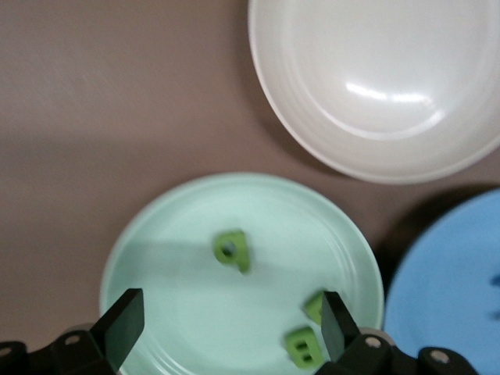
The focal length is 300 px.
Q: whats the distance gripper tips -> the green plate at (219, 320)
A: 83 mm
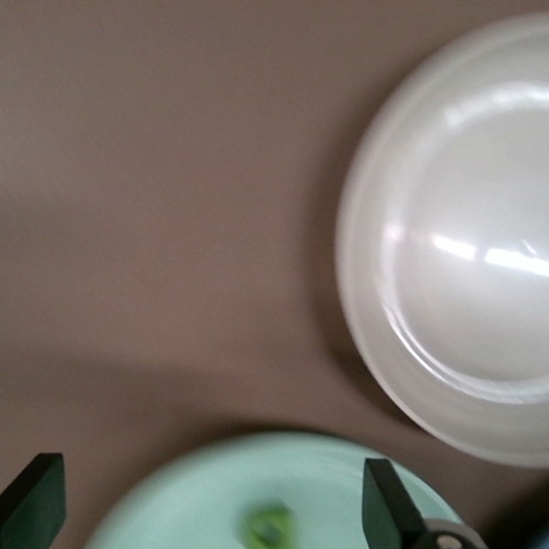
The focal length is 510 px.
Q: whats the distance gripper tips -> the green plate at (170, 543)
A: 103 mm
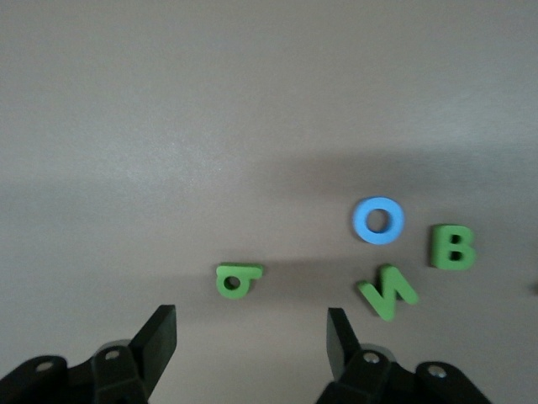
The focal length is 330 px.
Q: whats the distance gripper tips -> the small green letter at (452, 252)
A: 156 mm
